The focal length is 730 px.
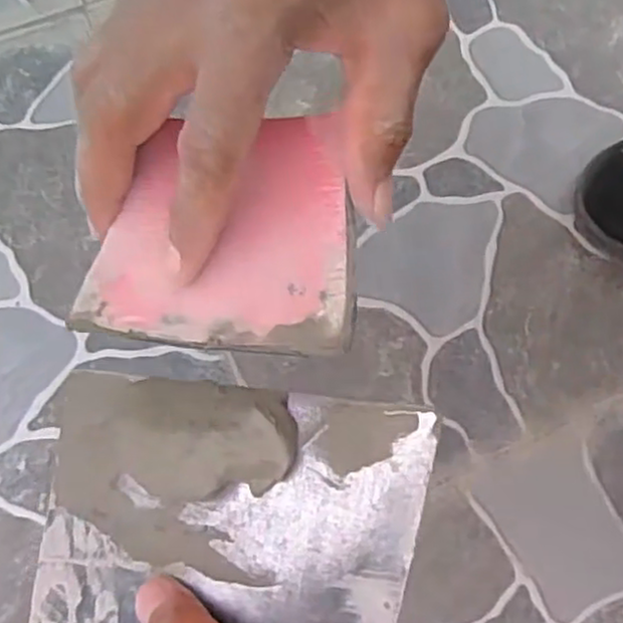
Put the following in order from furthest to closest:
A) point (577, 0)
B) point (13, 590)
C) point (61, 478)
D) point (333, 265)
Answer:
point (577, 0), point (13, 590), point (61, 478), point (333, 265)

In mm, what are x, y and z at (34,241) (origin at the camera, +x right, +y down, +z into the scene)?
(-176, -44, 453)

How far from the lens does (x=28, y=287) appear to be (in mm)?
445

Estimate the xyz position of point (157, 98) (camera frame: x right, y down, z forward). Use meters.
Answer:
(-0.048, -0.066, 0.221)

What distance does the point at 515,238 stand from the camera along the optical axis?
1.565 feet

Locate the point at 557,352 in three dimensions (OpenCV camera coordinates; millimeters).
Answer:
(152, 25, 459)

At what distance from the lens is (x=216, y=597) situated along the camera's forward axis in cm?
24.6

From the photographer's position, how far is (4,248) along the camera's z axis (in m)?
0.451

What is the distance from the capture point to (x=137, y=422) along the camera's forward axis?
0.264m

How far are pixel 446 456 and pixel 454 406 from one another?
30 millimetres

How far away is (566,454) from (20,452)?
12.55 inches

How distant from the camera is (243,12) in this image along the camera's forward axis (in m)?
0.194

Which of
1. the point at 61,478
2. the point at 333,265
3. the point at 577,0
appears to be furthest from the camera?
the point at 577,0

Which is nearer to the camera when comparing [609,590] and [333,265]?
[333,265]

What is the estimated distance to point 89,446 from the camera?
0.273 meters

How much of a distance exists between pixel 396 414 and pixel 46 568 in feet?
0.445

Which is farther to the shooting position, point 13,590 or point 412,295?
point 412,295

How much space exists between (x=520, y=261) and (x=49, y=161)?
0.316 metres

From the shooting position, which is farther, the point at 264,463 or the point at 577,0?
the point at 577,0

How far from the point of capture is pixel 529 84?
0.514 m

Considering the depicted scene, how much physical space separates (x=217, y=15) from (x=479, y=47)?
37.3cm

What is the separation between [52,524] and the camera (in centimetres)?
26.6

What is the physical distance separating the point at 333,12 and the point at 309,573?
175mm
